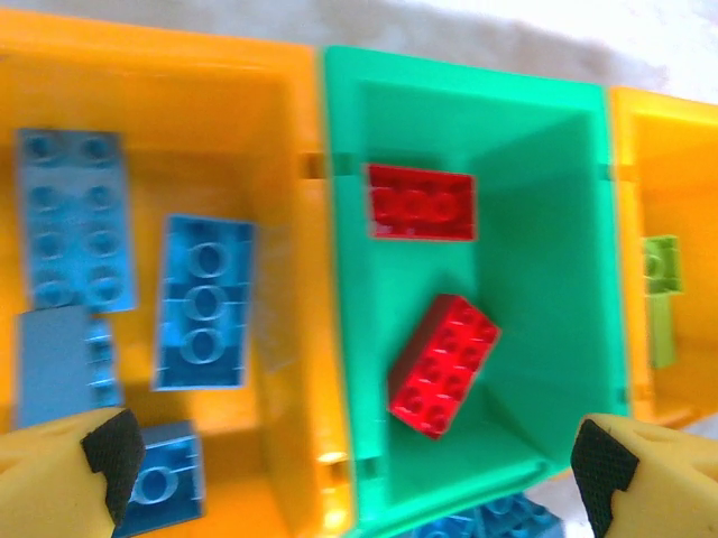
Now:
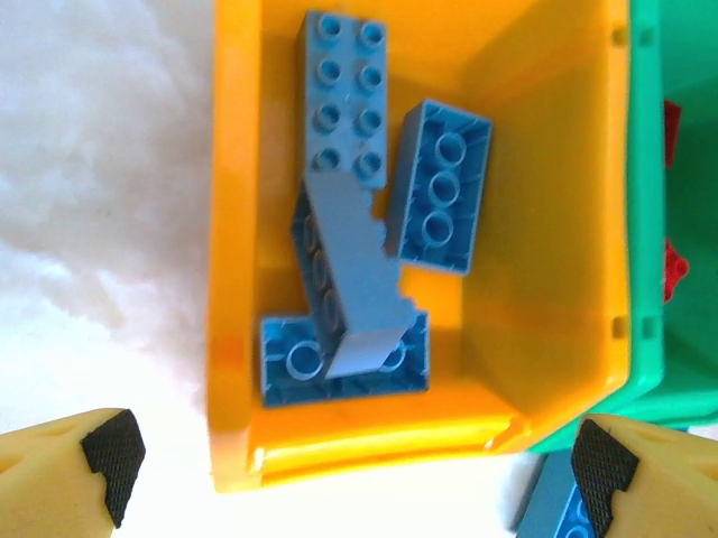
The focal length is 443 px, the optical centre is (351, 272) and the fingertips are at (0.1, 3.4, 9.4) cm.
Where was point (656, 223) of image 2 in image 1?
[371, 355]
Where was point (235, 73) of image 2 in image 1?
out of view
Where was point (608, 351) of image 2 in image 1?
[321, 497]
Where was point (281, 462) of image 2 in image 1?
out of view
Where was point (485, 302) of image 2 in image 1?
[268, 411]
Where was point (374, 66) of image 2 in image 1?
[103, 184]
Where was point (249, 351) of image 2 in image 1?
out of view
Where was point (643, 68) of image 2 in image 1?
[345, 197]
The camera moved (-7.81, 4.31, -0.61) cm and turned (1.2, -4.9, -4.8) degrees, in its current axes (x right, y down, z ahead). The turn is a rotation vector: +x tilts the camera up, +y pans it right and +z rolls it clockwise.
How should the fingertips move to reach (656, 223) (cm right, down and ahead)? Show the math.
Same point in image 1: (371, 355)
Lens distortion: small
Corrected for the turn = (371, 355) rotated by (-1.2, 4.9, 4.8) degrees = (402, 368)
Disparity in x = 402 - 656 = -254 px
Pixels from centre = 402 - 351 = 51 px
Depth = (focal length * move right - pixels from centre * move ahead) / disparity = (443 * (-7.81) - 51 * (-0.61)) / (-254) = (-3459.83 - (-31.11)) / (-254) = -3428.72 / (-254) = 13.5 cm
Right of the camera = (x - centre x) * depth / focal length = (656 - 351) * 13.5 / 443 = 9.3 cm
Down from the camera = (y - centre y) * depth / focal length = (223 - 272) * 13.5 / 443 = -1.5 cm
From the fingertips = (right, down, depth) - fingertips = (9.3, -1.5, 13.5) - (0.1, 3.4, 9.4) = (9.2, -4.9, 4.1) cm
Between the fingers? no
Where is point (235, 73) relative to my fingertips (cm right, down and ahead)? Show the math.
Same point in image 1: out of view, so can't triangulate
Depth by eye: about 9.6 cm
Right of the camera = (x - centre x) * depth / focal length = (235 - 351) * 9.6 / 443 = -2.5 cm
Down from the camera = (y - centre y) * depth / focal length = (73 - 272) * 9.6 / 443 = -4.3 cm
From the fingertips = (right, down, depth) - fingertips = (-2.5, -4.3, 9.6) - (0.1, 3.4, 9.4) = (-2.6, -7.7, 0.2) cm
Between the fingers? no
